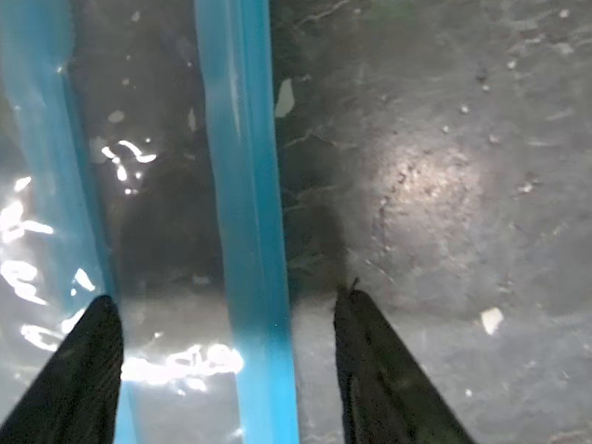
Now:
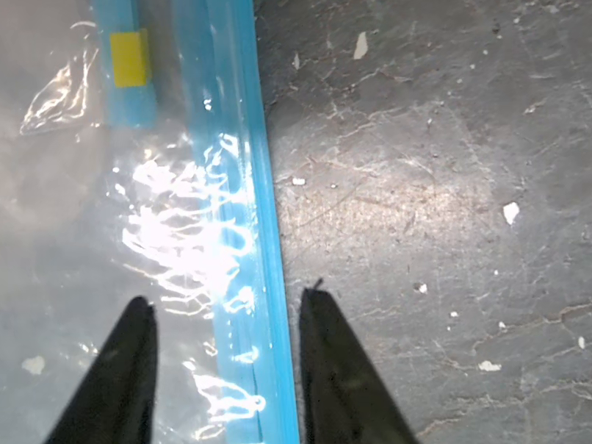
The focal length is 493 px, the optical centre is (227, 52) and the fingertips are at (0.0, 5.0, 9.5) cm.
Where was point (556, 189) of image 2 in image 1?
[554, 291]
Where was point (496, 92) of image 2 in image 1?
[478, 164]
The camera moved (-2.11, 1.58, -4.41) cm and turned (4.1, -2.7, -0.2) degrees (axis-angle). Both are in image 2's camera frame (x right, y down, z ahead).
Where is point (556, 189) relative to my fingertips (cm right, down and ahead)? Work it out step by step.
Match in image 1: (554, 291)
Lens distortion: small
Without the rotation = (554, 291) rotated by (-4.1, 2.7, 0.2) degrees = (602, 347)
Disparity in y = 347 − 189 = 158 px
Pixels from centre = 347 − 52 = 295 px
Depth = (focal length × move down − pixels from centre × move ahead) ÷ disparity = (493 × 1.58 − 295 × (-4.41)) ÷ 158 = (778.94 − (-1300.95)) ÷ 158 = 2079.89 ÷ 158 = 13.2 cm
Right of the camera ≈ 8.8 cm
Down from the camera ≈ 3.4 cm
Offset = (right, down, depth) − fingertips = (8.8, 3.4, 13.2) − (0.0, 5.0, 9.5) = (8.8, -1.6, 3.7) cm
If I closed now, would that point be between the fingertips? no
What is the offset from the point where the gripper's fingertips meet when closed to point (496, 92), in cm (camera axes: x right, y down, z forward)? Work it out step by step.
Match in image 1: (478, 164)
Lens distortion: small
Without the rotation = (478, 164) rotated by (-4.1, 2.7, 0.2) degrees = (513, 206)
Disparity in y = 206 − 92 = 114 px
Pixels from centre = 206 − 52 = 154 px
Depth = (focal length × move down − pixels from centre × move ahead) ÷ disparity = (493 × 1.58 − 154 × (-4.41)) ÷ 114 = (778.94 − (-679.14)) ÷ 114 = 1458.08 ÷ 114 = 12.8 cm
Right of the camera = (x − centre x) × depth ÷ focal length = (496 − 227) × 12.8 ÷ 493 = 7.0 cm
Down from the camera = (y − centre y) × depth ÷ focal length = (92 − 52) × 12.8 ÷ 493 = 1.0 cm
Offset = (right, down, depth) − fingertips = (7.0, 1.0, 12.8) − (0.0, 5.0, 9.5) = (7.0, -4.0, 3.3) cm
If I closed now, would that point be between the fingertips? no
